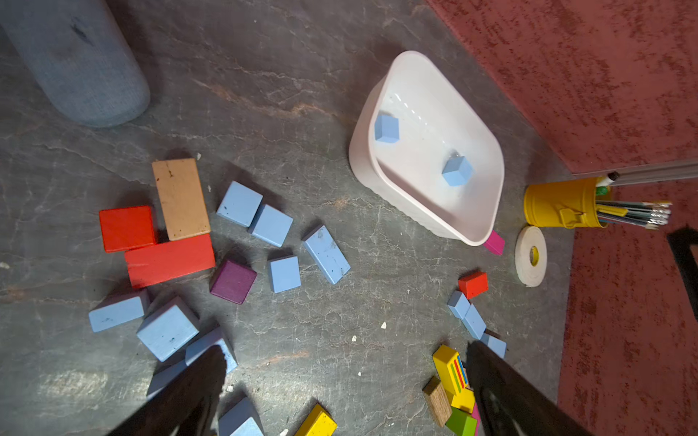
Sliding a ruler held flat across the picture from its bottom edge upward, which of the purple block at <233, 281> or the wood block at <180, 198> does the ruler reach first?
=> The purple block.
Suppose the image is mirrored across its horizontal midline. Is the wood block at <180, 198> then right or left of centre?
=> Left.
